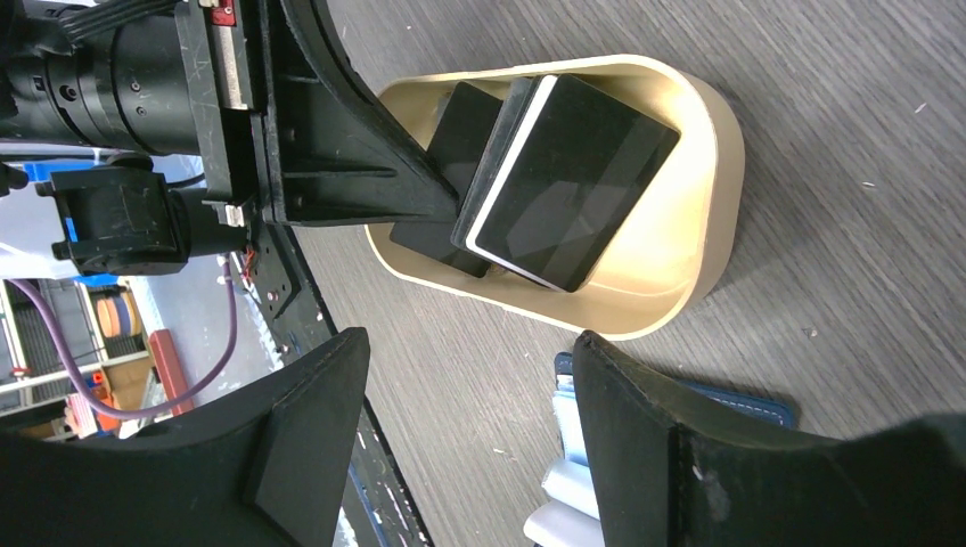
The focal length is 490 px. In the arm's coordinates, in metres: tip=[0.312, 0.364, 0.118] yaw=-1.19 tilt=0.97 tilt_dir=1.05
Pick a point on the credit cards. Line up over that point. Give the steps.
Credit cards: pixel (564, 177)
Where the gripper would land: (607, 295)
Gap right in the image ≈ -0.015 m
Gap up in the image ≈ 0.050 m
Image right, in the arm's axes = (cos(yaw), sin(yaw)) = (cos(-1.19), sin(-1.19)) = (0.372, -0.928)
Image up, in the arm's axes = (-sin(yaw), cos(yaw)) = (0.928, 0.372)
Move = gap right × image right + gap up × image up = -0.015 × (0.372, -0.928) + 0.050 × (0.928, 0.372) = (0.041, 0.033) m
New position = tip + move = (0.312, 0.364) + (0.041, 0.033) = (0.353, 0.397) m
Length of the move = √(0.041² + 0.033²) = 0.053 m
Lined up before moving (within 0.02 m)? 0.053 ≥ 0.02, so no
